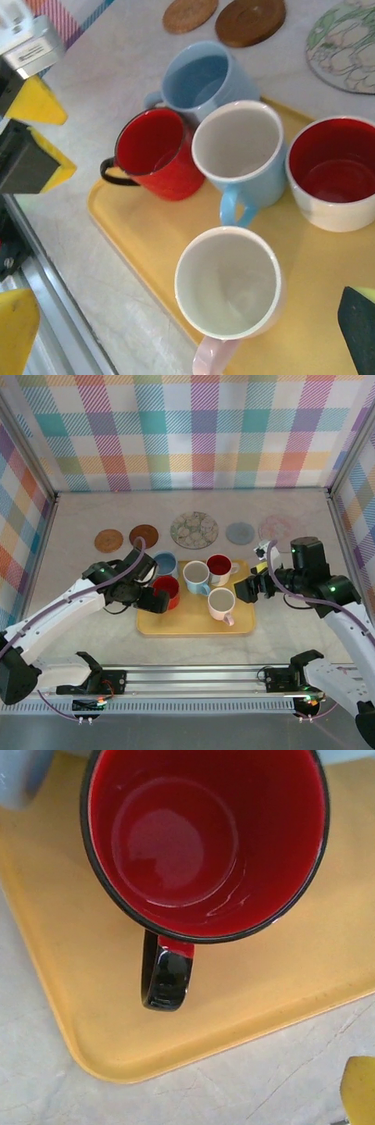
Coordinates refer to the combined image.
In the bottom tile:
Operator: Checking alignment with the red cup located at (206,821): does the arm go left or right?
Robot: Right
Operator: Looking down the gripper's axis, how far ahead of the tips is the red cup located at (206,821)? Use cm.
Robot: 13.9 cm
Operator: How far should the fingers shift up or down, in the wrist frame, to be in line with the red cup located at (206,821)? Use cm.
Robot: 4.3 cm up
